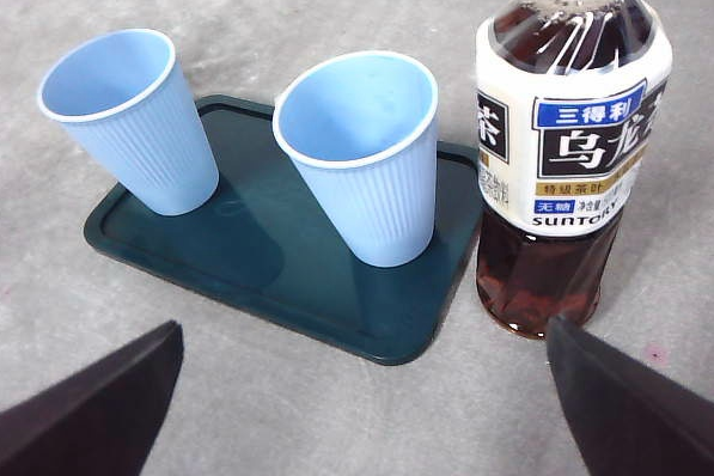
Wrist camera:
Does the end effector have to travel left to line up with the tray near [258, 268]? yep
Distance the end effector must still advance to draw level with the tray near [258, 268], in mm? 205 millimetres
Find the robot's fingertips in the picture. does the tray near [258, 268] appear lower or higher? higher
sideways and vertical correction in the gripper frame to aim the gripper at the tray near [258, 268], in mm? 69 millimetres to the left; 91 millimetres down
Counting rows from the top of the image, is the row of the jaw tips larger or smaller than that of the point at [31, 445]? smaller
